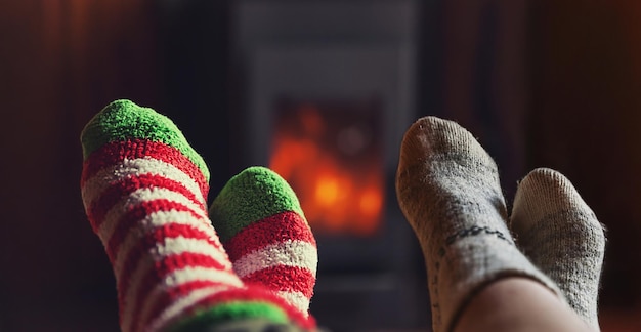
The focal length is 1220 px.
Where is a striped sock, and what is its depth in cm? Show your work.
Pixel: (267, 235)
Edge pixels: (236, 175), (307, 315)
Size in pixels = sqrt((307 - 236)^2 + (315 - 175)^2) = 157 px
Actual size ≈ 14.0 cm
Distance = focal length * actual size / size in pixels = 1220 * 14.0 / 157 = 108.8 cm
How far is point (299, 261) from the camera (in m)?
1.08
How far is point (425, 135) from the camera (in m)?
1.22
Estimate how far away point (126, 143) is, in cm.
107.3
